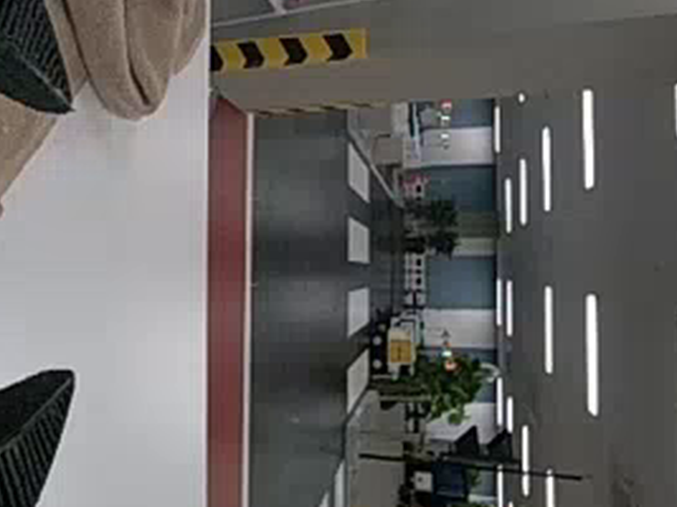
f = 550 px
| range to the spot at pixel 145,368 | 54 centimeters |
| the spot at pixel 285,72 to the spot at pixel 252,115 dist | 90 centimeters |
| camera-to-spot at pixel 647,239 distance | 465 centimeters |
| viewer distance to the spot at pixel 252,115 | 330 centimeters |
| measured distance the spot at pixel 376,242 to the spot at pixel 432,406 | 295 centimeters |
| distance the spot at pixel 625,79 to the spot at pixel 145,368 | 277 centimeters |
